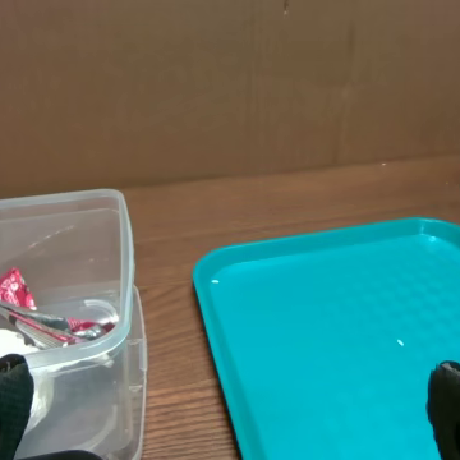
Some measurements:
The lateral move that lines the hand up with the teal serving tray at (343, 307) is 9.8 cm to the right.
Along where the gripper points, the separation between its tips and the teal serving tray is 22.8 cm.
